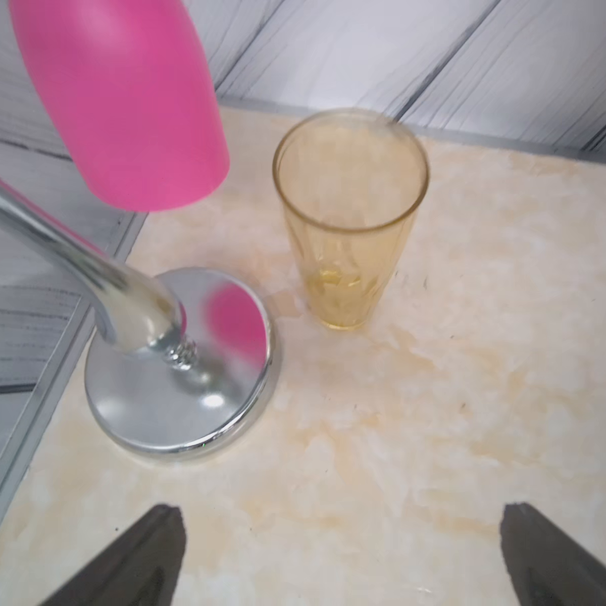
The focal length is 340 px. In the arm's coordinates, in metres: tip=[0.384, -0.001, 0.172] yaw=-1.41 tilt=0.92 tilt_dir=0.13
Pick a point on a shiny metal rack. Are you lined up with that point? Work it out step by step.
Shiny metal rack: at (176, 366)
Where the gripper would land if it went straight down: (319, 497)
Gap right in the picture ≈ -0.100 m
Gap up in the picture ≈ 0.075 m
Picture right, in the arm's axes = (cos(yaw), sin(yaw)) = (cos(-1.41), sin(-1.41)) = (0.160, -0.987)
Picture up, in the arm's axes = (-sin(yaw), cos(yaw)) = (0.987, 0.160)
Move = gap right * picture right + gap up * picture up = -0.100 * (0.160, -0.987) + 0.075 * (0.987, 0.160) = (0.058, 0.111) m
Goal = tip + move = (0.384, -0.001) + (0.058, 0.111) = (0.442, 0.110) m
Length of the move = sqrt(0.058^2 + 0.111^2) = 0.125 m
Lined up (within 0.02 m)? 0.125 >= 0.02, so no
